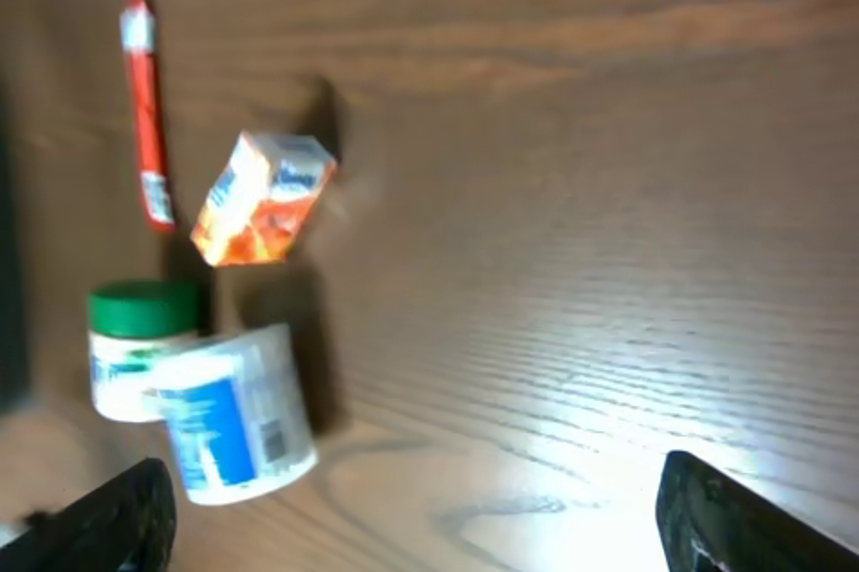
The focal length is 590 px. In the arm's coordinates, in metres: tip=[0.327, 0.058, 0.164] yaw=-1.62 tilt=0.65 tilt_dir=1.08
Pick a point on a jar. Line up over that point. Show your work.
Jar: pixel (141, 311)
Where the gripper would land: (654, 320)
Gap right in the picture ≈ -0.293 m
Gap up in the picture ≈ -0.023 m
Picture right, in the arm's axes = (cos(yaw), sin(yaw)) = (cos(-1.62), sin(-1.62)) = (-0.049, -0.999)
Picture up, in the arm's axes = (-sin(yaw), cos(yaw)) = (0.999, -0.049)
Move = gap right × picture right + gap up × picture up = -0.293 × (-0.049, -0.999) + (-0.023) × (0.999, -0.049) = (-0.009, 0.294) m
New position = tip + move = (0.327, 0.058) + (-0.009, 0.294) = (0.318, 0.352) m
Length of the move = √((-0.009)² + 0.294²) = 0.294 m
Lined up to begin with (within 0.02 m)? 0.294 ≥ 0.02, so no
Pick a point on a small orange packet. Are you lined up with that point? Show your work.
Small orange packet: pixel (280, 168)
Where the gripper would land: (654, 320)
Gap right in the picture ≈ -0.166 m
Gap up in the picture ≈ 0.062 m
Picture right, in the arm's axes = (cos(yaw), sin(yaw)) = (cos(-1.62), sin(-1.62)) = (-0.049, -0.999)
Picture up, in the arm's axes = (-sin(yaw), cos(yaw)) = (0.999, -0.049)
Move = gap right × picture right + gap up × picture up = -0.166 × (-0.049, -0.999) + 0.062 × (0.999, -0.049) = (0.070, 0.163) m
New position = tip + move = (0.327, 0.058) + (0.070, 0.163) = (0.397, 0.221) m
Length of the move = √(0.070² + 0.163²) = 0.177 m
Lined up (within 0.02 m)? 0.177 ≥ 0.02, so no
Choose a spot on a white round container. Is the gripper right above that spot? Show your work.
White round container: pixel (228, 397)
Where the gripper would land: (654, 320)
Gap right in the picture ≈ -0.193 m
Gap up in the picture ≈ -0.055 m
Picture right, in the arm's axes = (cos(yaw), sin(yaw)) = (cos(-1.62), sin(-1.62)) = (-0.049, -0.999)
Picture up, in the arm's axes = (-sin(yaw), cos(yaw)) = (0.999, -0.049)
Move = gap right × picture right + gap up × picture up = -0.193 × (-0.049, -0.999) + (-0.055) × (0.999, -0.049) = (-0.045, 0.196) m
New position = tip + move = (0.327, 0.058) + (-0.045, 0.196) = (0.282, 0.254) m
Length of the move = √((-0.045)² + 0.196²) = 0.201 m
Lined up (within 0.02 m)? 0.201 ≥ 0.02, so no
